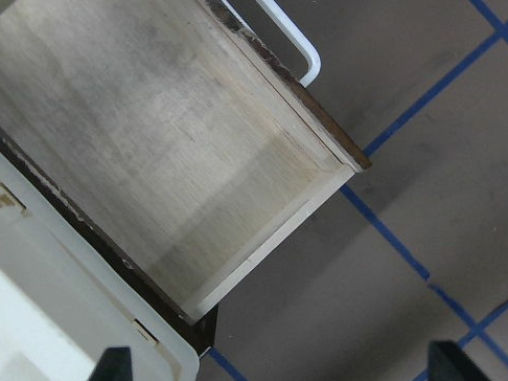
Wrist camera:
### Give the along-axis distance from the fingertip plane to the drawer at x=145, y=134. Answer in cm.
It's 26.4 centimeters.

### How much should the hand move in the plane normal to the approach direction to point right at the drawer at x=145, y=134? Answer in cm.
Shift 9.4 centimeters left and 7.0 centimeters up.

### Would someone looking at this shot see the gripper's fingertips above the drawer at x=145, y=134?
No.

